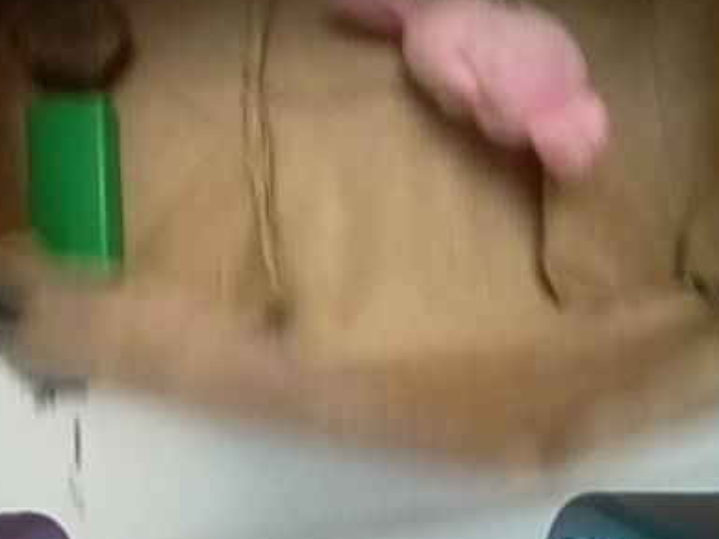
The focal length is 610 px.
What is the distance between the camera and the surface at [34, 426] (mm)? roughly 202 mm
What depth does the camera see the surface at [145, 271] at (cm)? roughly 21.7 cm
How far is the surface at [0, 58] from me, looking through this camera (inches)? roughly 8.2 in
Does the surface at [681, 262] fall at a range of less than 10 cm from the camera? no
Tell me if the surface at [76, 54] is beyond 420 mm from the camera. no
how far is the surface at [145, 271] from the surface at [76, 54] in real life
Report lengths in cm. roughly 8.2 cm
